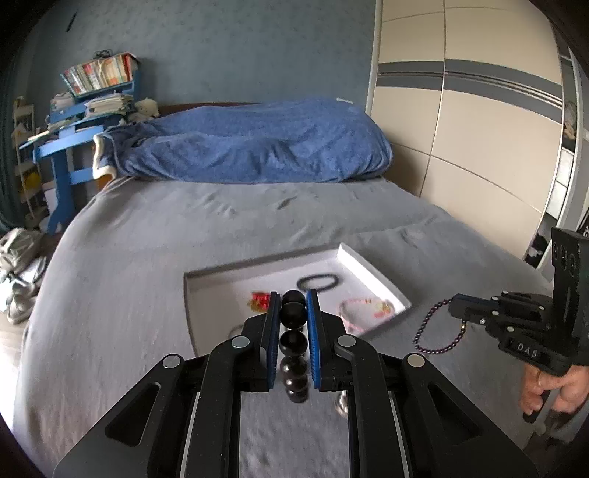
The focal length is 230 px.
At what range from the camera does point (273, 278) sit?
0.37 metres

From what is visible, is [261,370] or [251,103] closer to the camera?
[261,370]

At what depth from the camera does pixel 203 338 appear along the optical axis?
25.6cm

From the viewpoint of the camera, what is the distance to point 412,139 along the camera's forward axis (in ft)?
4.61

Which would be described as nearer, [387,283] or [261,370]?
[261,370]

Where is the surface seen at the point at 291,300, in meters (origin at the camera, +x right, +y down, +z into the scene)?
(-0.002, 0.030, 0.114)

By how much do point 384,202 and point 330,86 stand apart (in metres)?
1.39

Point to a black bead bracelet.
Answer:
[293, 333]

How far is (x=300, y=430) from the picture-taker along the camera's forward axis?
17.1cm

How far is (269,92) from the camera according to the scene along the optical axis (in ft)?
4.73

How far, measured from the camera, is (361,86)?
64.40 inches

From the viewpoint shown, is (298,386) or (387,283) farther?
(387,283)

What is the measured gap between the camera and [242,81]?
1.32m

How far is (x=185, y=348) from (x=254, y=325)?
0.21 meters

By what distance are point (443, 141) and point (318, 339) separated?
161.5cm

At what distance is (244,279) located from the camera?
36.1 centimetres

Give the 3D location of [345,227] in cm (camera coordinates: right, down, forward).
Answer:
(13.2, -4.1, 57.9)

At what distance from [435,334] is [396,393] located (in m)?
0.31
